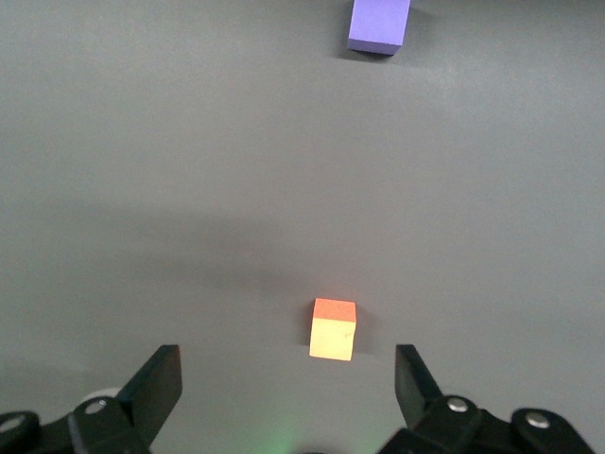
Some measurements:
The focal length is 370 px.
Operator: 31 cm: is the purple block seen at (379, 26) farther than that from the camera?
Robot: yes
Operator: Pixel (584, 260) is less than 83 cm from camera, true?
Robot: yes
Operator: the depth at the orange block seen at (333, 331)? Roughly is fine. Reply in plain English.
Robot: That's 51 cm.
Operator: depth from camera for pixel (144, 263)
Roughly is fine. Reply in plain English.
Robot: Around 57 cm.
